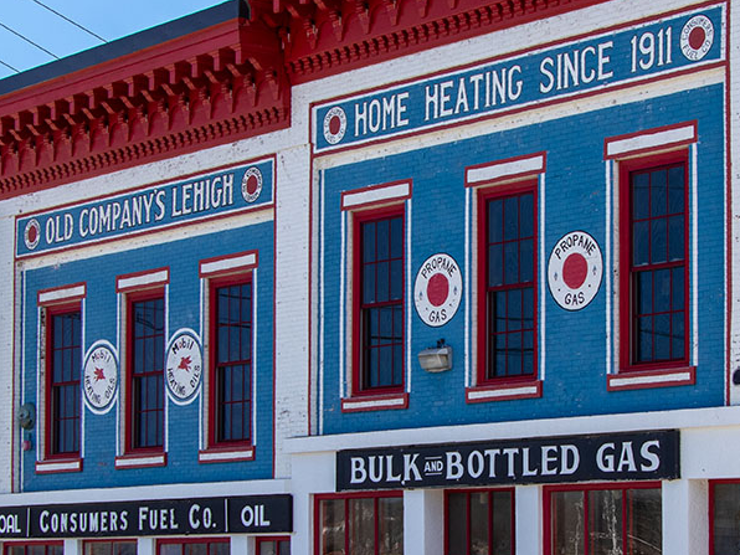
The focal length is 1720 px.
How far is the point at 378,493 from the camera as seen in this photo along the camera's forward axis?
65.6 ft

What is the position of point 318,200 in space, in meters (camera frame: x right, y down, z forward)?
(-0.63, -0.95, 21.27)

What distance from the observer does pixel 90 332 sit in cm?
2522

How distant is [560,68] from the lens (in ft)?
60.2

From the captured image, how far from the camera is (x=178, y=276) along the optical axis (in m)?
23.7

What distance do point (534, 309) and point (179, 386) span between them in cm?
671

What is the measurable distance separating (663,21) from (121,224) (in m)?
10.1

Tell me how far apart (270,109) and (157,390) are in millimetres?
4524

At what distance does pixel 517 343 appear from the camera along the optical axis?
18735mm

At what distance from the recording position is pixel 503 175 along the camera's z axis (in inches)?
741

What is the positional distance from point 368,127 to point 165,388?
5.35m

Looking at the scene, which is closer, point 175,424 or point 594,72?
point 594,72

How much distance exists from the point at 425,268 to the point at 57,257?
8232mm

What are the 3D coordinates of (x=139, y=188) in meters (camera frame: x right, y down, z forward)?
(-3.27, -1.27, 24.55)

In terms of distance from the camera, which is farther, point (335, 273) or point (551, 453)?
point (335, 273)

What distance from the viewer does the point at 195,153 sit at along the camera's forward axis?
23.6 metres

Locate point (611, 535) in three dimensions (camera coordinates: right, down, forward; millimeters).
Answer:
(2449, 2618, 17307)

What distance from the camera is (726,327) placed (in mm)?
16307

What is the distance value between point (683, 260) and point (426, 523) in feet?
14.4

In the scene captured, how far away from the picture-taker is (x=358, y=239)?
20.8 metres

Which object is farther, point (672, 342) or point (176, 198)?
point (176, 198)
